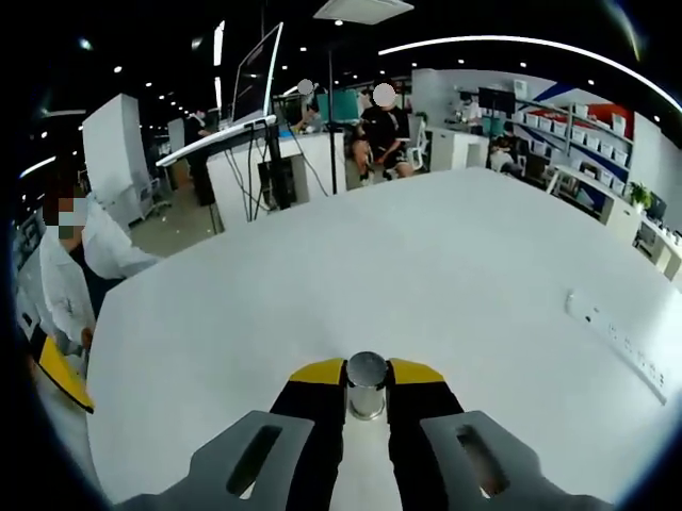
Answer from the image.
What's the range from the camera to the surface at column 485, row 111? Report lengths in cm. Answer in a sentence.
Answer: The surface at column 485, row 111 sits 309.3 cm from the camera.
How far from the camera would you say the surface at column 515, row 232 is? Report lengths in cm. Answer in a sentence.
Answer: Seen from the camera, the surface at column 515, row 232 lies at a depth of 32.1 cm.
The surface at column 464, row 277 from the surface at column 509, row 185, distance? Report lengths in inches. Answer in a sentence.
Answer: Taking depth into account, the surface at column 464, row 277 and the surface at column 509, row 185 are 21.7 in apart.
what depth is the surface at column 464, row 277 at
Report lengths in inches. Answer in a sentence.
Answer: Looking through the camera, the surface at column 464, row 277 is about 9.3 in away.
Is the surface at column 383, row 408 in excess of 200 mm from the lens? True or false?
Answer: false
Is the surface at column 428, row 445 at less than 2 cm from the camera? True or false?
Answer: false
